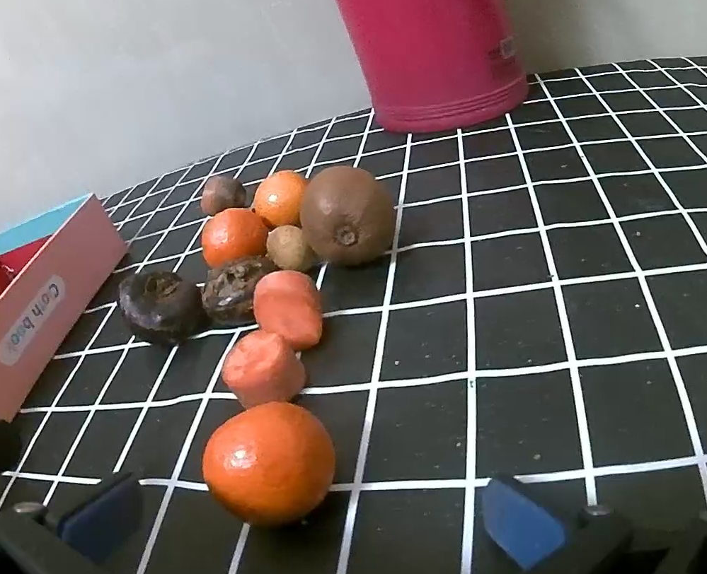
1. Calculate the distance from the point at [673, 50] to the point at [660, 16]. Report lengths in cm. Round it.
4 cm
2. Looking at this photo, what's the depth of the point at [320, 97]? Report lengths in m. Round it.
0.50 m
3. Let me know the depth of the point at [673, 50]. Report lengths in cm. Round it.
41 cm
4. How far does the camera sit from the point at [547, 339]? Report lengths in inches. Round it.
8 in
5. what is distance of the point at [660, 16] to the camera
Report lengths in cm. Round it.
39 cm
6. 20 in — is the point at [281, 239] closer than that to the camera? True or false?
true
